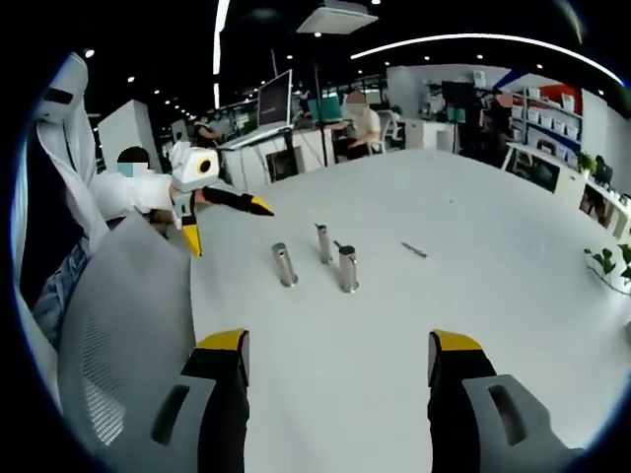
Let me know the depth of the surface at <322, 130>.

around 70.6 inches

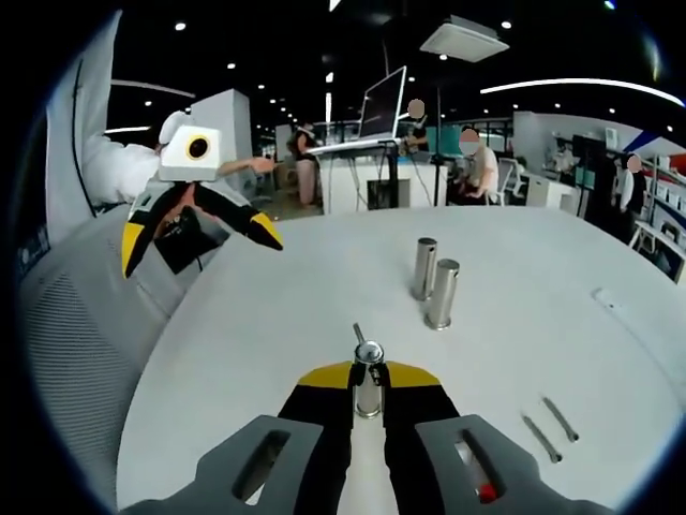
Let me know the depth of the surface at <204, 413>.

around 4.5 inches

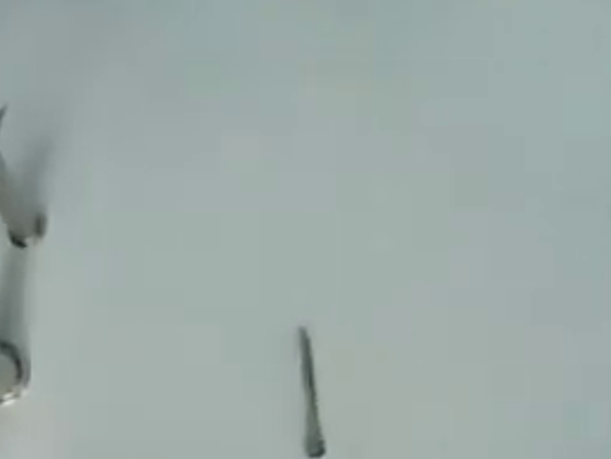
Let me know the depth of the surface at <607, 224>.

around 10.8 inches

